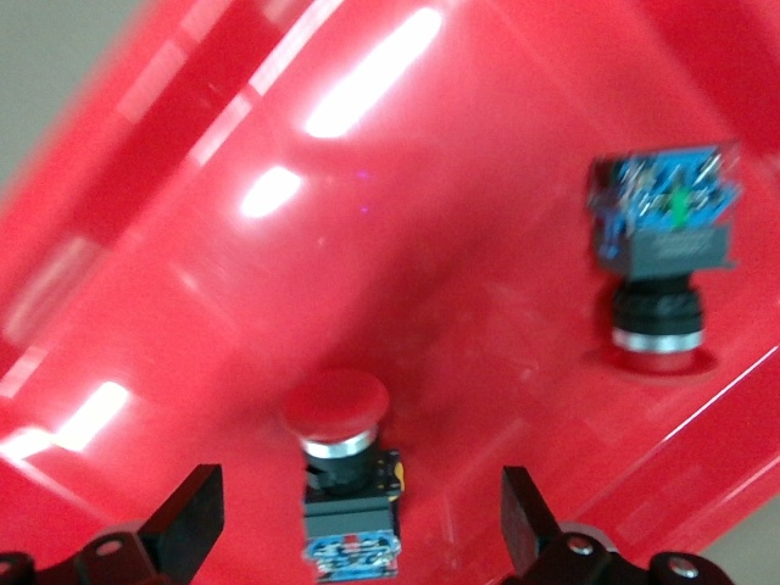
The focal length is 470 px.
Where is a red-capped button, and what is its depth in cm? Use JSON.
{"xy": [336, 405], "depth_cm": 17.3}
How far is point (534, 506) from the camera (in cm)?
12.3
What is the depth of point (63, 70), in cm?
15.5
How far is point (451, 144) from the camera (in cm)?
16.6
